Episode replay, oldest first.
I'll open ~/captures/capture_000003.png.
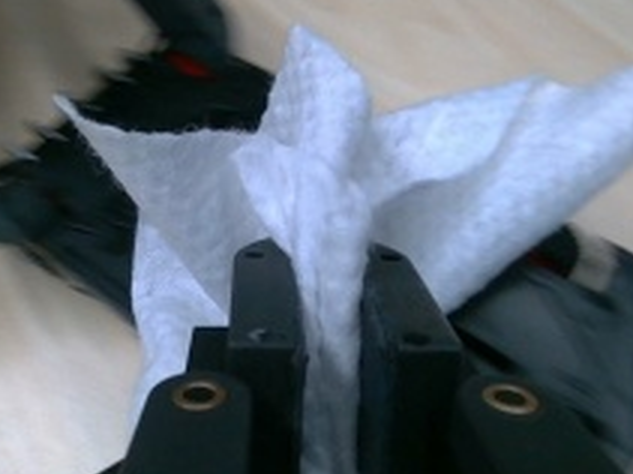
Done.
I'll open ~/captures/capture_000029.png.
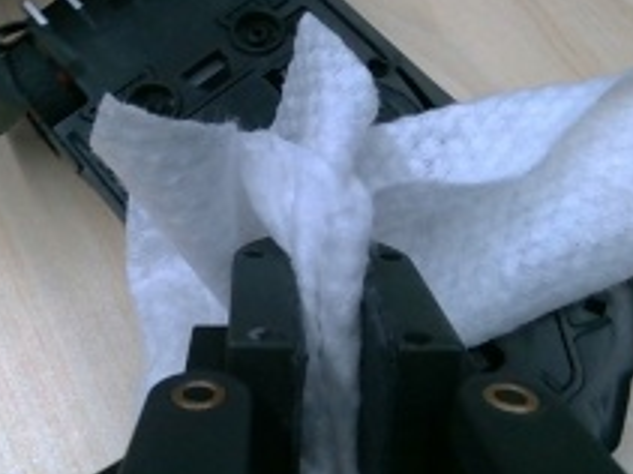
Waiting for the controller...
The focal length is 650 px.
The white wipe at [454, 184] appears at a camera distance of 0.101 m.
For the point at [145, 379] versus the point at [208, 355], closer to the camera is the point at [208, 355].
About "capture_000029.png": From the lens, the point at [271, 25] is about 0.151 m away.
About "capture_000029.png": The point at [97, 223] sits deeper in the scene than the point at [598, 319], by 0.047 m.
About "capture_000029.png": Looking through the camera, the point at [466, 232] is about 0.104 m away.
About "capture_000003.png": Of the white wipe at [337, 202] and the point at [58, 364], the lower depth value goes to the white wipe at [337, 202].
